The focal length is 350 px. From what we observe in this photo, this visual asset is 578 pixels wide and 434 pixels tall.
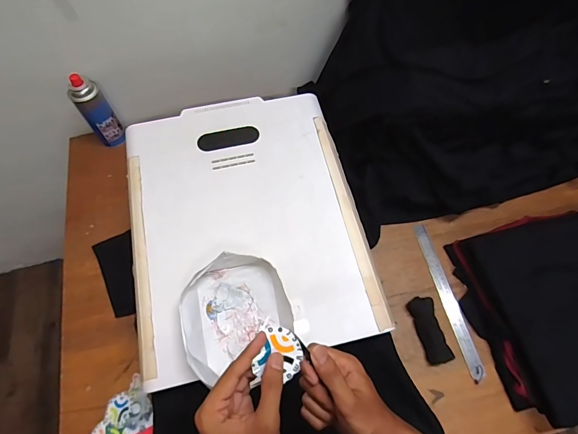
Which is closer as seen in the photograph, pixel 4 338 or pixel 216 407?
pixel 216 407

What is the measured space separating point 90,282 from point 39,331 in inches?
41.18

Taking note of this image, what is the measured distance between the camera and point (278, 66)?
0.952 m

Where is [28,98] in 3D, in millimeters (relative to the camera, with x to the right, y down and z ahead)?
(-1188, -540, 1608)

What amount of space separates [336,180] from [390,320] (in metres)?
0.266

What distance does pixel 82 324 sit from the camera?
2.335 feet

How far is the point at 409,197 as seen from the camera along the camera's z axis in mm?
754

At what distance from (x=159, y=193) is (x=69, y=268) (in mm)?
297

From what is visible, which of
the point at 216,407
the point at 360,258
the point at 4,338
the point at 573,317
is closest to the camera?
the point at 216,407

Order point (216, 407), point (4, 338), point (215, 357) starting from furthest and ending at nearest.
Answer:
1. point (4, 338)
2. point (215, 357)
3. point (216, 407)

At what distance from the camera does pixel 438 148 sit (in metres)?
0.691

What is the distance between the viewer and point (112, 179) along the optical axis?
88.1cm

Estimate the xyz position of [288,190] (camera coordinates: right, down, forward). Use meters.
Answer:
(0.000, -0.048, 0.657)

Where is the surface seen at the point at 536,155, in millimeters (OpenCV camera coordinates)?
(539, -133, 770)

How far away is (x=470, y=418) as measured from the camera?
65.2 cm

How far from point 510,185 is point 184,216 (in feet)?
2.295

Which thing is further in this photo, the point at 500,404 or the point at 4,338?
the point at 4,338

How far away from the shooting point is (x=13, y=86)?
156.3 cm

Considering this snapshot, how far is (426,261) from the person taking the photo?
0.778 metres

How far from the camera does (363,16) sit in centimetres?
68.3

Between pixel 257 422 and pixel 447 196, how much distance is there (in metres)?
0.607

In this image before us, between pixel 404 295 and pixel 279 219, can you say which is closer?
pixel 279 219

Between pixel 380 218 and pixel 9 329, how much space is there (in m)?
1.624
